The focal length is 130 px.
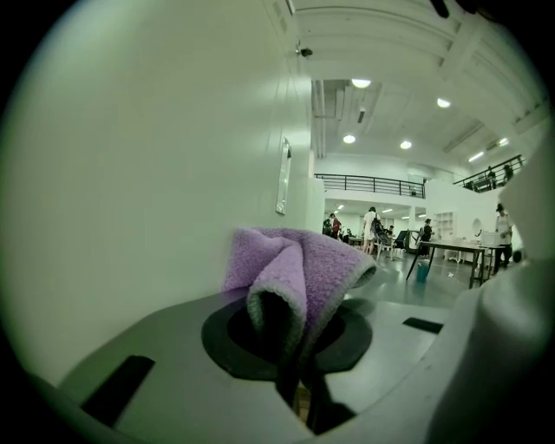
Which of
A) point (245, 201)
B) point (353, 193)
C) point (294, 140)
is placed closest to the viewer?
point (245, 201)

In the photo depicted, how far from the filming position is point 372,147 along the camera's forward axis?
4.16m

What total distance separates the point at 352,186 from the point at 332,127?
2575mm

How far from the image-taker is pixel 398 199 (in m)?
4.23

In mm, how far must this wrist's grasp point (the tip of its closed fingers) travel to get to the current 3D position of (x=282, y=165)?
135

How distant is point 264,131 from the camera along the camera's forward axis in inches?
4.12

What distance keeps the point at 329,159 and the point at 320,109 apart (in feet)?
7.54

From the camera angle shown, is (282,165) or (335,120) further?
(335,120)

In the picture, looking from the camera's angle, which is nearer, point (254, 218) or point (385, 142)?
point (254, 218)

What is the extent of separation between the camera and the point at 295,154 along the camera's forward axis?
22.3 centimetres

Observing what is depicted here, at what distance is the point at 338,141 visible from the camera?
4.46 metres

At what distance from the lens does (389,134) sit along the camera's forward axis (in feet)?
10.82

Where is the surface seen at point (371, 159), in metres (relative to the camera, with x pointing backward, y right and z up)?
(-4.505, 3.814, 2.606)

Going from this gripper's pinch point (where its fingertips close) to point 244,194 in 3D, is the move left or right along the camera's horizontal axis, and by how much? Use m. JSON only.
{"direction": "left", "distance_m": 0.032}

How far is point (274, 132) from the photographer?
0.12 m

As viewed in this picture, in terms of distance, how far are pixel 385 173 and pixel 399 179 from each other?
0.67 m

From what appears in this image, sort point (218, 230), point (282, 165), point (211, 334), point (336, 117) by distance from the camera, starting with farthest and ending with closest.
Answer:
point (336, 117) > point (282, 165) > point (218, 230) > point (211, 334)

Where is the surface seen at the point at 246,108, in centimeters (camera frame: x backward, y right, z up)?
(-7.4, -2.4, 8.0)

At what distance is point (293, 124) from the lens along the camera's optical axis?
0.644ft

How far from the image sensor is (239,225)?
0.10m

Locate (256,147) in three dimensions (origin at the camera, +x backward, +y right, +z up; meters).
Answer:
(-0.095, -0.019, 0.059)

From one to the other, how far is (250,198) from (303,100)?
1.185 feet

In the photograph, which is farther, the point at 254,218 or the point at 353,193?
the point at 353,193

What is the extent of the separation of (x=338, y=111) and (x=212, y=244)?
4.96 meters

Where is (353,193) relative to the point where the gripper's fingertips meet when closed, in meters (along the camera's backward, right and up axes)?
(-4.814, 3.009, 1.196)

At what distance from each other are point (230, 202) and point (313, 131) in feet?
17.76

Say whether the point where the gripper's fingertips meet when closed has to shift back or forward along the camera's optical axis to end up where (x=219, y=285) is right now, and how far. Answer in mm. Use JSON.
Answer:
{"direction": "back", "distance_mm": 35}
